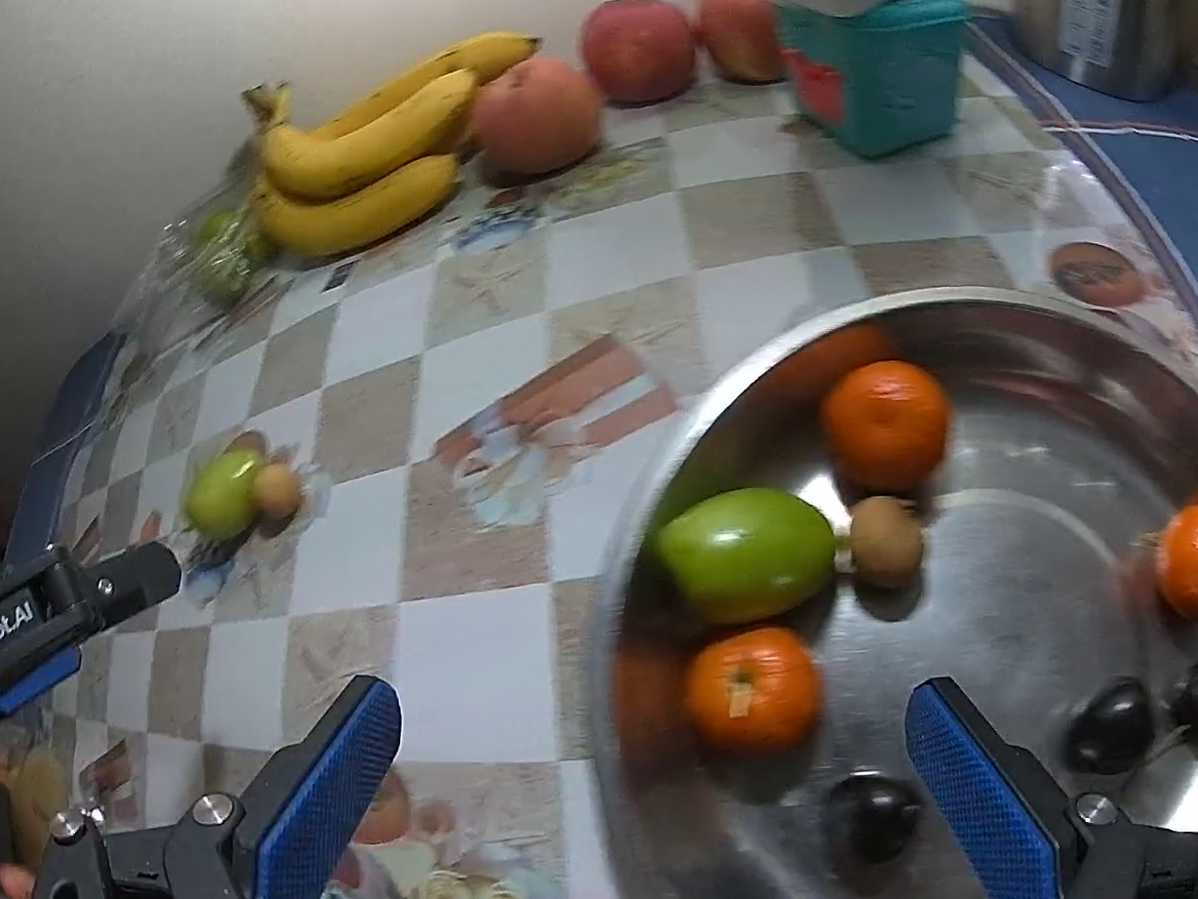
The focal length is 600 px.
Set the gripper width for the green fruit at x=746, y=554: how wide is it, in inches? approx. 1.8 inches
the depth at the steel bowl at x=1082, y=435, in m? approx. 0.171 metres
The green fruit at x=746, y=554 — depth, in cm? approx. 15.6 centimetres
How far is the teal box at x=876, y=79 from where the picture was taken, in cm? approx. 20.6 centimetres
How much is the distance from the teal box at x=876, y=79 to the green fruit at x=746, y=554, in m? approx. 0.228 metres
